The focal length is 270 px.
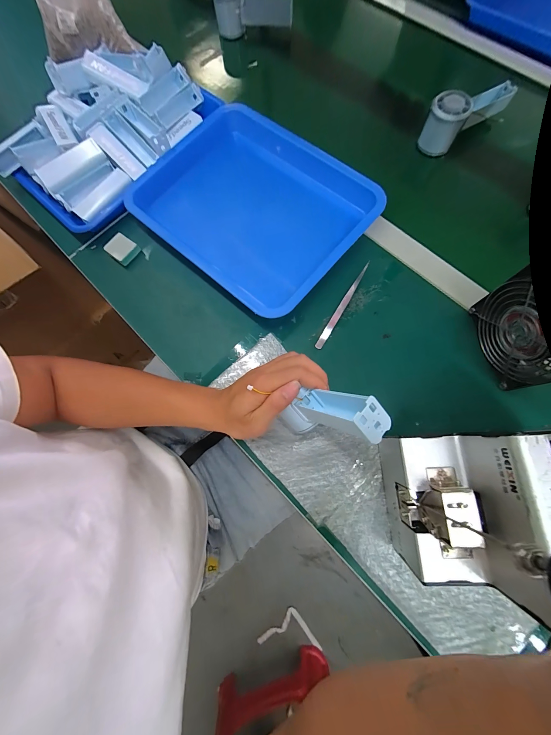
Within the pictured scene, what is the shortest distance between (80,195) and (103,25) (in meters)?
0.33

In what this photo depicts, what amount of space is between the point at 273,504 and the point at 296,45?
3.038ft

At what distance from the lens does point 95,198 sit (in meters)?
0.42

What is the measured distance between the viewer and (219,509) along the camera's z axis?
435 millimetres

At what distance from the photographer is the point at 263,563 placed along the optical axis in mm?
993

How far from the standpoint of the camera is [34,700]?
5.66 inches

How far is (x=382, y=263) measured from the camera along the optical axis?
38.7 centimetres

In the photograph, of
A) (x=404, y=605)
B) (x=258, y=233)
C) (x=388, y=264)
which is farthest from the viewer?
(x=258, y=233)

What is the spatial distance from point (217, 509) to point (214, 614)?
83.8 cm

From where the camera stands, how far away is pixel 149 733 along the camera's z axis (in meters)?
0.18

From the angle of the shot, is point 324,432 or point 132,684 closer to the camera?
point 132,684

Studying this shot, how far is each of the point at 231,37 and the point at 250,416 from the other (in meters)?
0.78

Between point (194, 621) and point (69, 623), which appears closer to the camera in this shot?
point (69, 623)

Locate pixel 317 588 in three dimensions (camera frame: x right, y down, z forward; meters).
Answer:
(0.143, 0.752, 0.901)

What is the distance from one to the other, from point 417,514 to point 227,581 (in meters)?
1.04

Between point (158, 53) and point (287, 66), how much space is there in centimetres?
30.3

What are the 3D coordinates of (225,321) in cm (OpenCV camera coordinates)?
(-7.3, -6.8, 38.9)

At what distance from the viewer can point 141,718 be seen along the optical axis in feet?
0.59

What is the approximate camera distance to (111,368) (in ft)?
1.11

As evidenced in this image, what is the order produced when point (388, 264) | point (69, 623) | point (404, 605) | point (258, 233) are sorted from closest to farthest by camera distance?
point (69, 623) → point (404, 605) → point (388, 264) → point (258, 233)

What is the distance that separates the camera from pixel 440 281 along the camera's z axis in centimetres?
38.0

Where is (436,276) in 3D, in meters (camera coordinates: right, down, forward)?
(0.232, -0.131, 0.382)
